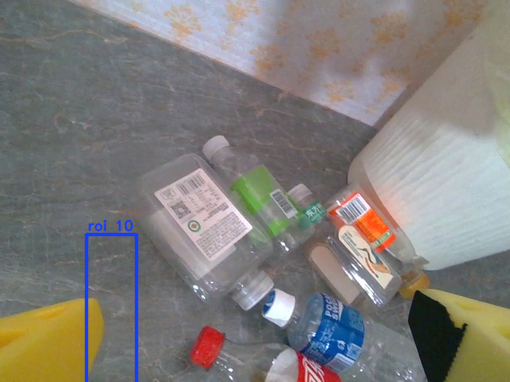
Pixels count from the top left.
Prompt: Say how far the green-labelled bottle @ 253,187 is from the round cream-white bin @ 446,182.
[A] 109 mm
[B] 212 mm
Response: [B]

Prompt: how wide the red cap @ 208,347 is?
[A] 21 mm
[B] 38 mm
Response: [A]

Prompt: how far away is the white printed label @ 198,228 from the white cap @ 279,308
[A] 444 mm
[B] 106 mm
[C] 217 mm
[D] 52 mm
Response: [B]

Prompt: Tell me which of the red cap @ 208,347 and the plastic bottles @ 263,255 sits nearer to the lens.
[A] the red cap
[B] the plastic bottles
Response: [A]

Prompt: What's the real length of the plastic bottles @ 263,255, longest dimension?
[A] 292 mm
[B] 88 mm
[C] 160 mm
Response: [C]

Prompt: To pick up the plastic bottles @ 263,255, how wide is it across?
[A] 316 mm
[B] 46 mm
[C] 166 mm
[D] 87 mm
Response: [D]

